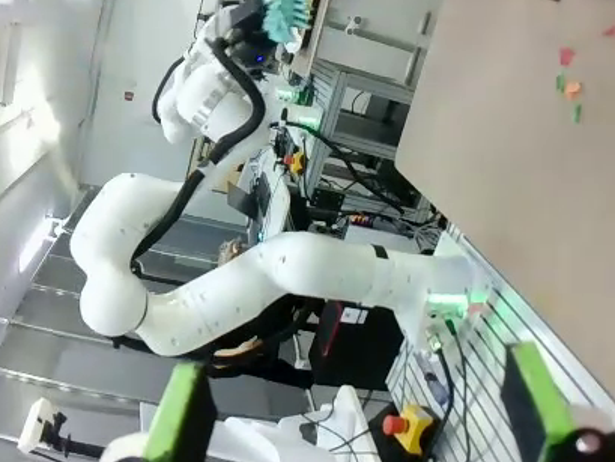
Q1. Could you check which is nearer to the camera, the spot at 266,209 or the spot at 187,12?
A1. The spot at 266,209 is in front.

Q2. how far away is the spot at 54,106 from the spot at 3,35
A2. The distance is about 1.51 m.

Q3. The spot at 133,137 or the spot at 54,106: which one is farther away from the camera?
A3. The spot at 133,137 is farther.

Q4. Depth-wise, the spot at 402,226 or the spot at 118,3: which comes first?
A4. The spot at 402,226 is closest.

